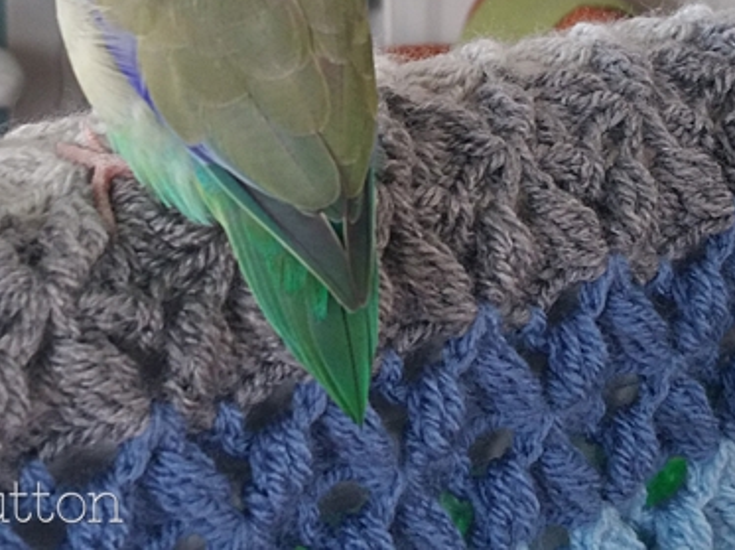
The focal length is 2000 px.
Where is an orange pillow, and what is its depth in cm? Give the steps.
Position in the image: (538, 0)
Edges: (469, 8), (633, 4)
Size in the image = √((633 − 469)² + (8 − 4)²) = 164 px
Actual size ≈ 33.5 cm
Depth = focal length × actual size ÷ size in the image = 2000 × 33.5 ÷ 164 = 408.5 cm
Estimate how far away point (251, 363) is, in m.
2.103
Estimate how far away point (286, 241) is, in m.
2.089
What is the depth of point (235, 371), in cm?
210.0
